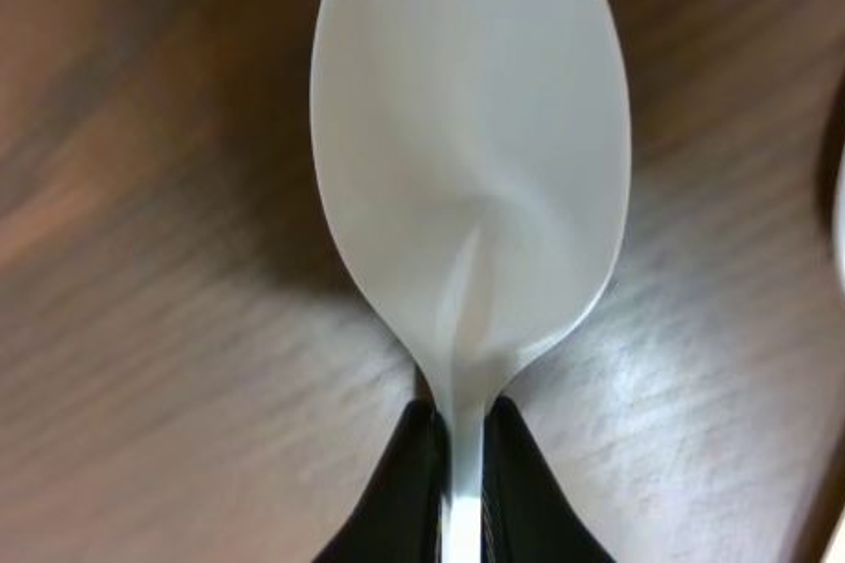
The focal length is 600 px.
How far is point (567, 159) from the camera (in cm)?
8.4
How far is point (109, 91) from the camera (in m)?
0.086
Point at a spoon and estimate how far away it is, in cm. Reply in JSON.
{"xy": [470, 92], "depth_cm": 8.1}
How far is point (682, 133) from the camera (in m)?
0.084
